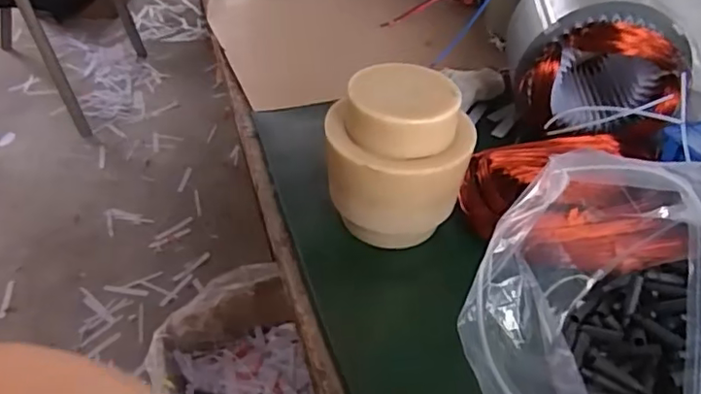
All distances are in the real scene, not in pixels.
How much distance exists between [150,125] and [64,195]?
401 millimetres

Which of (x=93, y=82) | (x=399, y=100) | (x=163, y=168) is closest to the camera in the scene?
(x=399, y=100)

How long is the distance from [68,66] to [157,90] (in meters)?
0.397

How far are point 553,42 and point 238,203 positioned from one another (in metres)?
1.552

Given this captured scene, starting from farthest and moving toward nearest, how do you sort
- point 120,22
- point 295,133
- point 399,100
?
point 120,22 → point 295,133 → point 399,100

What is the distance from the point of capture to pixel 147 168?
1.890 meters

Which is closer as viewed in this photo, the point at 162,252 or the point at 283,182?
the point at 283,182

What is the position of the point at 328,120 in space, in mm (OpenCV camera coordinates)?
(-17, -59, 461)

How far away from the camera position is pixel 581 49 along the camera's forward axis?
53.3 centimetres

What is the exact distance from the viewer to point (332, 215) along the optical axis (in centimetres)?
52.4

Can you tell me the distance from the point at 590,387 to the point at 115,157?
1.834m

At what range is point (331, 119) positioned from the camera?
0.464m

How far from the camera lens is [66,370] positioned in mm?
265

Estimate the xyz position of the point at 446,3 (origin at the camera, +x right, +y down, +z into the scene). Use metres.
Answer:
(0.151, -0.306, 0.930)

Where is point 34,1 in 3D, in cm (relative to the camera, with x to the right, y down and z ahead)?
(-98.8, -61.2, 186.0)

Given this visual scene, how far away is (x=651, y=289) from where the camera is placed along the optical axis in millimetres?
420

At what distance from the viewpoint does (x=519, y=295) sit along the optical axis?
0.394 m

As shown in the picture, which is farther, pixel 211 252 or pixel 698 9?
pixel 211 252

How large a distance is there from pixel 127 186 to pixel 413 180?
5.174 ft

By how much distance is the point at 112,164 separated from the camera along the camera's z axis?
1.936 m

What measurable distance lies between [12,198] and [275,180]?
4.981 feet

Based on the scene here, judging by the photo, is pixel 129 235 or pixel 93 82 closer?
pixel 129 235

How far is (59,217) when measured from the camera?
1.682 m
